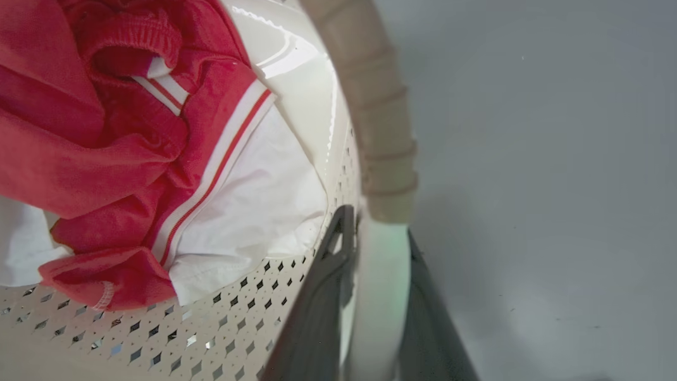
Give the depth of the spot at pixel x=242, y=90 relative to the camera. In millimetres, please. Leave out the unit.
233

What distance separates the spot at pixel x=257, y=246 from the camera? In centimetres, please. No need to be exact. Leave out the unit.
25

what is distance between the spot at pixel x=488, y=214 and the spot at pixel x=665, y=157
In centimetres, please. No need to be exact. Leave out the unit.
23

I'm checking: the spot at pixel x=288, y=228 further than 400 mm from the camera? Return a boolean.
false

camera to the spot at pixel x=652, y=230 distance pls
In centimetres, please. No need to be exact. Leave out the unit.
39

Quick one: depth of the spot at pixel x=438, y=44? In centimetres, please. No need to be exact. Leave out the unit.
37

